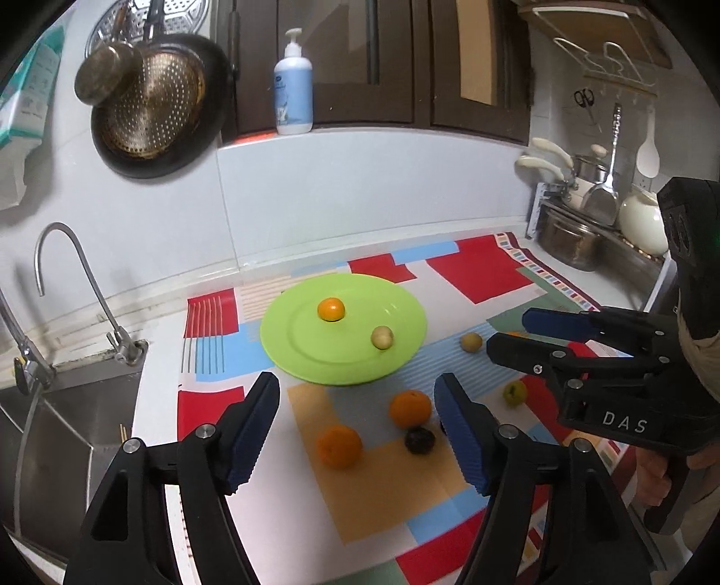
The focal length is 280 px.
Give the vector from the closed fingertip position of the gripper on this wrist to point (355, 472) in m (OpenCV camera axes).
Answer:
(-0.001, 0.116, 0.087)

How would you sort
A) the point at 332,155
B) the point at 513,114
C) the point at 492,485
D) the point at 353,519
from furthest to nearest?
the point at 513,114, the point at 332,155, the point at 353,519, the point at 492,485

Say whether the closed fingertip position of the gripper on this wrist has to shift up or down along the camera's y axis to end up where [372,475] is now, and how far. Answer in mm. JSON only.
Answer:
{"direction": "down", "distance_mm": 118}

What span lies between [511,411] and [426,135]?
45.6 cm

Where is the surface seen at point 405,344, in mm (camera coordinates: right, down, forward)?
(59, 47, 329)

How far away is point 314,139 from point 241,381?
357 mm

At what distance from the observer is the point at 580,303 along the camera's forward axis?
41.0cm

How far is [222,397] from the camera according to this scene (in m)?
0.280

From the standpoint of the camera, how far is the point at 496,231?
591 mm

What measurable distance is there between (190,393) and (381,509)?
241mm

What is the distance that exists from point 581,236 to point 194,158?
775 mm

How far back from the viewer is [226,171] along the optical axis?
13.45 inches

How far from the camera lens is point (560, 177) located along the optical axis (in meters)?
0.473

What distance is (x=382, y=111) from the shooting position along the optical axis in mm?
427

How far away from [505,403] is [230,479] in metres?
0.295

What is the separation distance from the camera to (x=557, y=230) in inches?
20.51

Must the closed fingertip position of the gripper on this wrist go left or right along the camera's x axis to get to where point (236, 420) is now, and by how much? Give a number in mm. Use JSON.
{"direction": "left", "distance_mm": 40}

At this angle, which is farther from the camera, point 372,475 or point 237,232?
point 237,232

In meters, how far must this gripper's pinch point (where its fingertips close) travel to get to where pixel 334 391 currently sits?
0.174

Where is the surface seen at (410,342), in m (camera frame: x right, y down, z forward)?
(0.065, 0.045, 0.329)

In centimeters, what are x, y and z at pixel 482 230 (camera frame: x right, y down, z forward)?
(29.0, -17.3, 57.3)

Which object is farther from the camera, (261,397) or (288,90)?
(288,90)

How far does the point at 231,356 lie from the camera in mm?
334

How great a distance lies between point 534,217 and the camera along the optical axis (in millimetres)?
591

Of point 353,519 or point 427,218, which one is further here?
point 427,218

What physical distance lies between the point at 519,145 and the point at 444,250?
36.8 cm

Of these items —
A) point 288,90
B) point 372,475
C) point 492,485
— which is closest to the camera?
point 492,485
